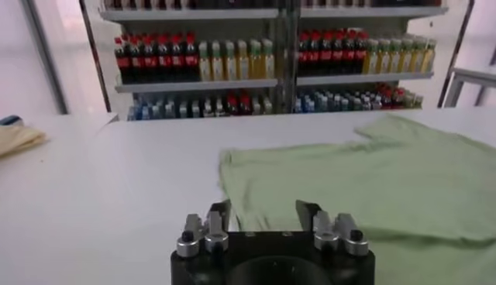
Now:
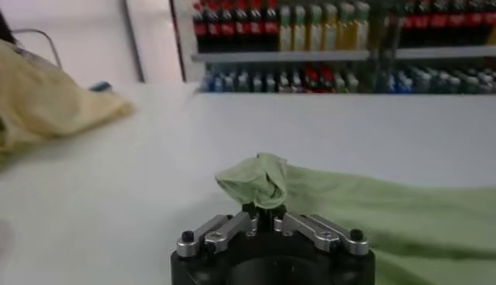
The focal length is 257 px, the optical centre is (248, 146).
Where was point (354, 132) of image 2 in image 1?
[237, 145]
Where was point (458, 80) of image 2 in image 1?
[347, 101]
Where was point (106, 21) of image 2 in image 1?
[18, 51]
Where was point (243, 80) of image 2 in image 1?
[170, 108]
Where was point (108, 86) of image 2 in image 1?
[17, 119]
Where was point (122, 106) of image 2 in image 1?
[34, 137]
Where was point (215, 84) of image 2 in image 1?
[142, 112]
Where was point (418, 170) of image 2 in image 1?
[274, 167]
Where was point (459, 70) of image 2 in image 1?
[348, 93]
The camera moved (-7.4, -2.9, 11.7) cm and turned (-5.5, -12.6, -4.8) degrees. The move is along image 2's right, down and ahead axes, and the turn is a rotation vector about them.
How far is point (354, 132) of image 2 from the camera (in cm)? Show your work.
In image 1: (237, 145)
Lens distortion: small
With the camera's turn undone = (237, 145) rotated by (5.5, 12.6, 4.8) degrees = (295, 121)
Disparity in x = 295 - 354 = -59 px
Pixels from centre = 295 - 248 = 47 px
Depth = (focal length * move right - pixels from centre * move ahead) / disparity = (257 * (-7.4) - 47 * 11.7) / (-59) = (-1901.8 - 549.9) / (-59) = -2451.7 / (-59) = 41.6 cm
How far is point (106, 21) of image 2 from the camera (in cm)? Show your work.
In image 1: (18, 51)
Lens distortion: small
With the camera's turn undone = (18, 51) rotated by (5.5, 12.6, 4.8) degrees = (106, 23)
Disparity in y = 23 - 21 = 2 px, too small to triangulate
Depth: about 192.6 cm
